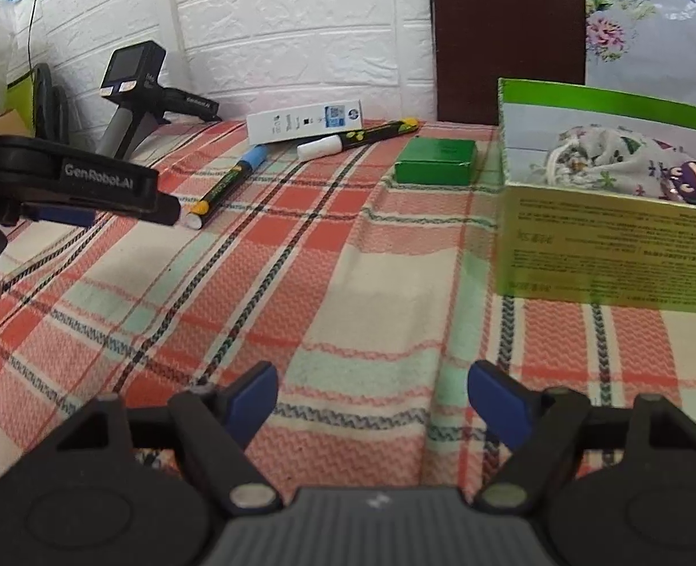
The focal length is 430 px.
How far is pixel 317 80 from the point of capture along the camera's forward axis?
50.7 centimetres

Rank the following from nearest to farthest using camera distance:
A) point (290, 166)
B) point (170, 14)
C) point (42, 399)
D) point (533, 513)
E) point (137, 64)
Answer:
point (533, 513) → point (42, 399) → point (290, 166) → point (137, 64) → point (170, 14)

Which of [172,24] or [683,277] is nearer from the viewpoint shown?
[683,277]

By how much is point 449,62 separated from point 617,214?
335mm

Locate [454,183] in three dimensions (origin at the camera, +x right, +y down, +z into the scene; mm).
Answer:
(82, -77, 318)

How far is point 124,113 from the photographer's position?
0.463 meters

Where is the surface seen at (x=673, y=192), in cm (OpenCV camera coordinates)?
(21.6, -6.0, 21.9)

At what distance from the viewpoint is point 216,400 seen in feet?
0.324

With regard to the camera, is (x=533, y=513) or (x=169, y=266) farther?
(x=169, y=266)

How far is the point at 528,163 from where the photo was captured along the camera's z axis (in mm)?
338

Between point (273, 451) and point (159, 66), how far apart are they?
1.643 ft

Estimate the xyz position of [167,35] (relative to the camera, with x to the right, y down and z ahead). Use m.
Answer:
(-0.275, -0.361, 0.513)

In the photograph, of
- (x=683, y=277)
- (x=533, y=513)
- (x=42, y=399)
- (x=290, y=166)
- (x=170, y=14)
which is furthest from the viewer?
(x=170, y=14)

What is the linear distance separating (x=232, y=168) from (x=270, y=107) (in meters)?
0.232

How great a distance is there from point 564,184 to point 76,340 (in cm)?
31.3

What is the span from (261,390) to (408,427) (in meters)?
0.072

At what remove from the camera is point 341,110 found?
39.9 centimetres

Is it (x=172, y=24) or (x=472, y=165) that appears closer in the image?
(x=472, y=165)

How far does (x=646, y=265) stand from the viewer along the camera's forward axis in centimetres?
17.8

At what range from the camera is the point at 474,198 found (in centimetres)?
29.9

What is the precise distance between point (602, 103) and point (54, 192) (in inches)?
15.58

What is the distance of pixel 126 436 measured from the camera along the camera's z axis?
0.233ft

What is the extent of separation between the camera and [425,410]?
168mm
